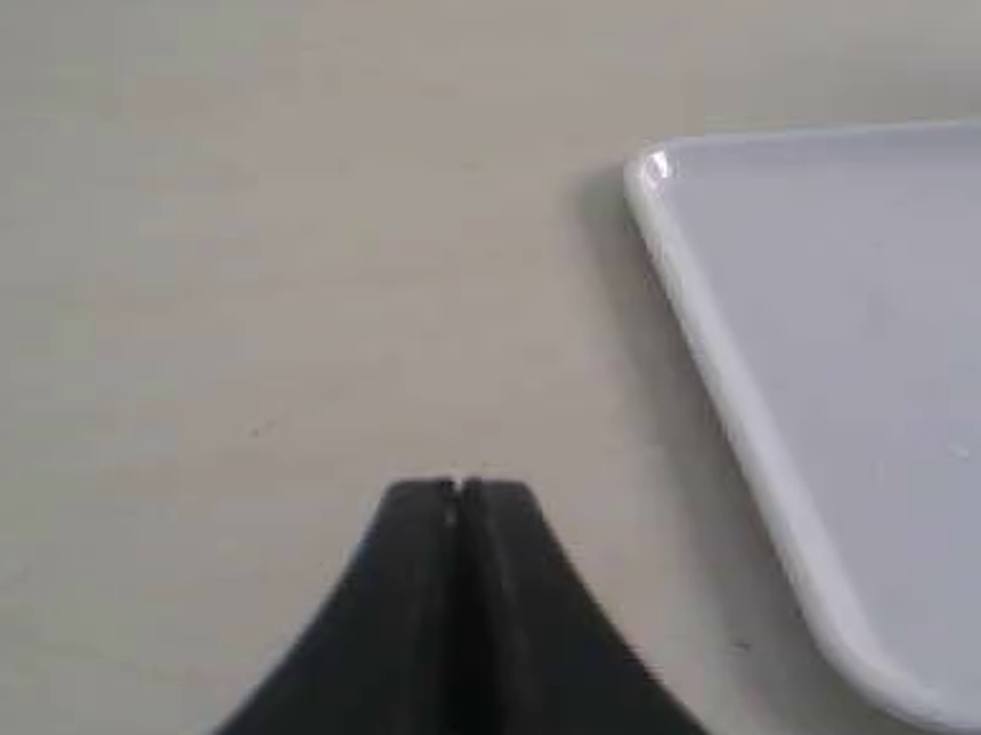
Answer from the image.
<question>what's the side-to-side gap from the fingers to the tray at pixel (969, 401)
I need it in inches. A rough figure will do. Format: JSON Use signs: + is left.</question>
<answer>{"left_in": -6}</answer>
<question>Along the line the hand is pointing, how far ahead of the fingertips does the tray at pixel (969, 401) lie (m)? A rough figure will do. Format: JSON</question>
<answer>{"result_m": 0.22}</answer>
